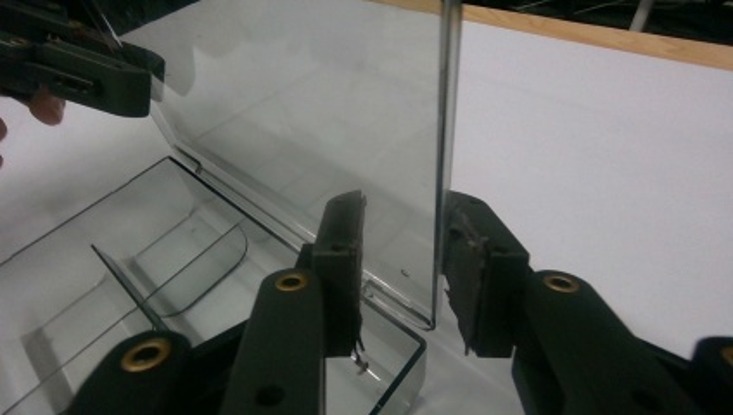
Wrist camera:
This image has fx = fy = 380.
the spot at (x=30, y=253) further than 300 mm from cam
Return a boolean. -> false
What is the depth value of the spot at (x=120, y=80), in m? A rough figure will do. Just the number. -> 0.16
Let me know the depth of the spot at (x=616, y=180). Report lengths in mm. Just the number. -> 222
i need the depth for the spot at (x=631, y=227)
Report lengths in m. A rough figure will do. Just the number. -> 0.20
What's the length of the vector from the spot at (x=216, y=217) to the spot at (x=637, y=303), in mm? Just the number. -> 235
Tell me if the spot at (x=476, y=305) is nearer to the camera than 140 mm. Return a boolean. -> true
